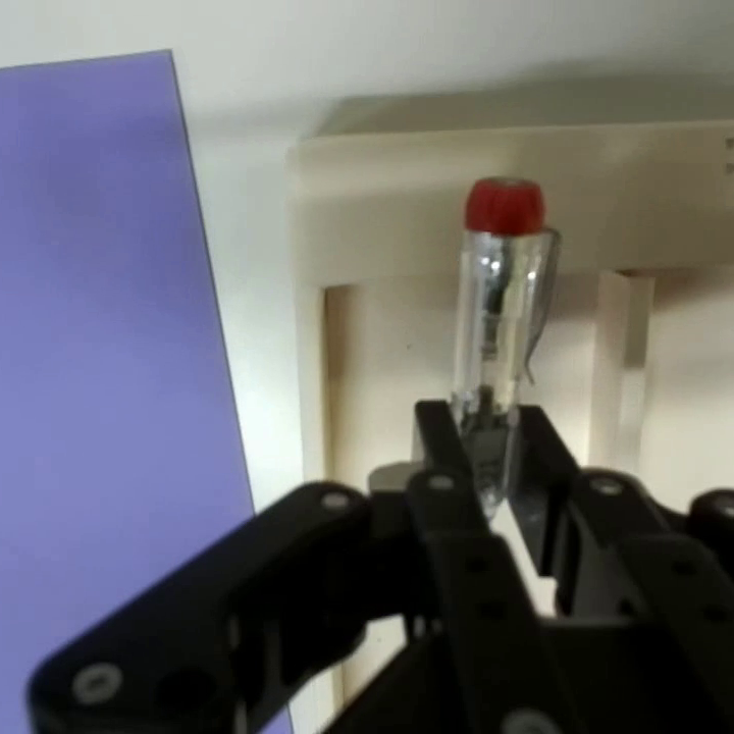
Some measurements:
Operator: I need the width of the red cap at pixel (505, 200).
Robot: Probably around 1.5 centimeters.
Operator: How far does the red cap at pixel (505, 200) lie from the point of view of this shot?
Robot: Looks like 14.6 centimeters.
